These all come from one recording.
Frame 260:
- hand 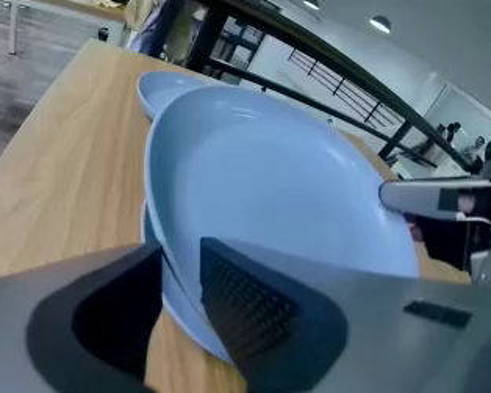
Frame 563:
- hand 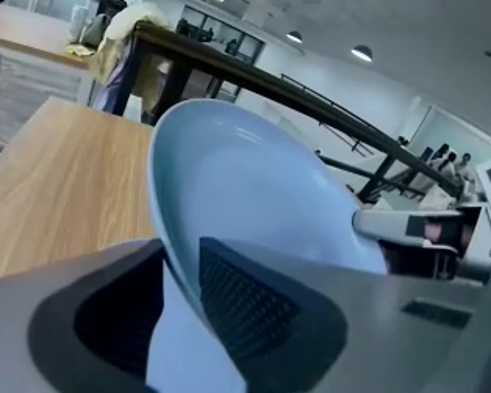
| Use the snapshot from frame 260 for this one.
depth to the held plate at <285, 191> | 22.3 centimeters |
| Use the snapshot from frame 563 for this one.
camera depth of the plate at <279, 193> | 21.5 centimeters |
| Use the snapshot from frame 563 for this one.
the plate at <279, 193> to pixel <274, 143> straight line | 5.2 centimeters |
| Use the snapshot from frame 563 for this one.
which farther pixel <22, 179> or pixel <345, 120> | Pixel <345, 120> |
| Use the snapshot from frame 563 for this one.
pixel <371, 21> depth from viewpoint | 456.4 centimeters |
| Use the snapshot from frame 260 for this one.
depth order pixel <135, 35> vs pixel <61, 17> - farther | Pixel <61, 17> |
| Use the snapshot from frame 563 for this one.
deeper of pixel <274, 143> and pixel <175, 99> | Pixel <175, 99> |
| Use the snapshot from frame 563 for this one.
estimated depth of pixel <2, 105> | 109.5 centimeters |
